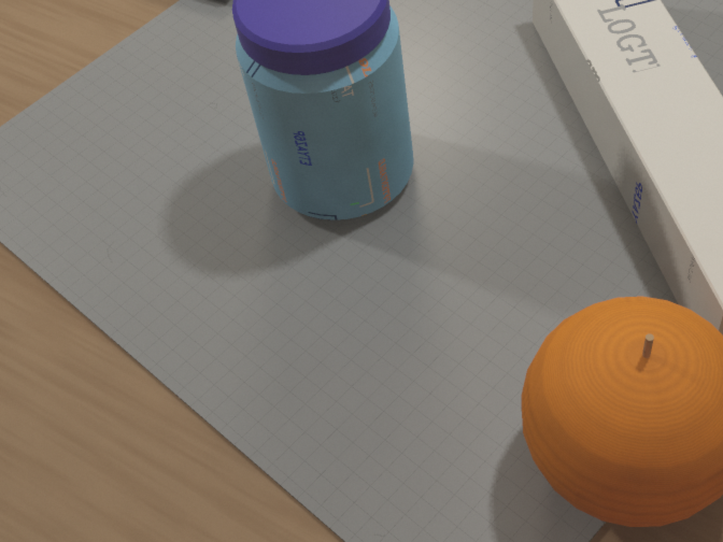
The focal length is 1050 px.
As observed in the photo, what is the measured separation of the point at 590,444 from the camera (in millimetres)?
323

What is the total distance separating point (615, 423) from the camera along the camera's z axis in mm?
320

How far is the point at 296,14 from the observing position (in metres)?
0.394

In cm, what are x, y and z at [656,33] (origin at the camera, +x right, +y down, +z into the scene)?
(13.0, -10.5, 45.9)

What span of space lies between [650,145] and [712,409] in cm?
13.8

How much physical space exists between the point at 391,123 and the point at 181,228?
4.37 inches

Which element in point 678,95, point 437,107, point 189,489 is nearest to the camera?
point 189,489

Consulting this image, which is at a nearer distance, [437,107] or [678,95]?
[678,95]

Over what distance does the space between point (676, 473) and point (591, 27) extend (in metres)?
0.226

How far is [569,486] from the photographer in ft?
1.103

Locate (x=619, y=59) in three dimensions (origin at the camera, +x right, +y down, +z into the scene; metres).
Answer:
(0.112, -0.092, 0.452)

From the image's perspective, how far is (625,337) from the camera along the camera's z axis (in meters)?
0.331

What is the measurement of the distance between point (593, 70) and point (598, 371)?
17.3cm

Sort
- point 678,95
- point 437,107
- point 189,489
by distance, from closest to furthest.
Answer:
point 189,489
point 678,95
point 437,107

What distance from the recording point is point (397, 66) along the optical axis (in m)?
0.415

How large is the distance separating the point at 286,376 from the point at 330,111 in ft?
0.349

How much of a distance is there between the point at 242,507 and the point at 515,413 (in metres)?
0.108

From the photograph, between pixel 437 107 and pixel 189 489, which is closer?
pixel 189 489

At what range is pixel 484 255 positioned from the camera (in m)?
0.444

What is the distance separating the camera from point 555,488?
1.144ft

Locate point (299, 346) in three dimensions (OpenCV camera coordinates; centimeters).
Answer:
(-2.5, 3.1, 42.8)

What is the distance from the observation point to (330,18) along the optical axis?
0.390m
